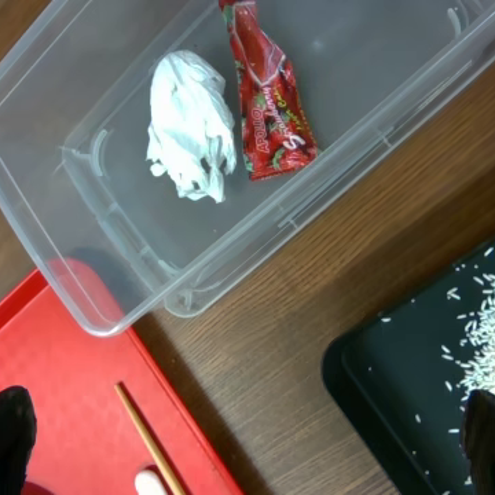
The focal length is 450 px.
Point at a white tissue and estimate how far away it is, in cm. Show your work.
Pixel: (191, 118)
Endpoints: (189, 197), (197, 55)
Apparent size = sqrt((197 - 189)^2 + (197 - 55)^2) = 142 px
Physical size ≈ 10.0 cm
Depth = focal length * physical size / apparent size = 450 * 10.0 / 142 = 31.7 cm
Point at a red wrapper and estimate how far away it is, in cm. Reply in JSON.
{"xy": [281, 150], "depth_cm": 30.3}
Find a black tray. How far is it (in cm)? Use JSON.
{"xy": [387, 371], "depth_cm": 30.6}
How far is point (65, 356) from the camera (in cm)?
38.3
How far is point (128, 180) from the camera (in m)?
0.364
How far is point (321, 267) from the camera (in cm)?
32.1
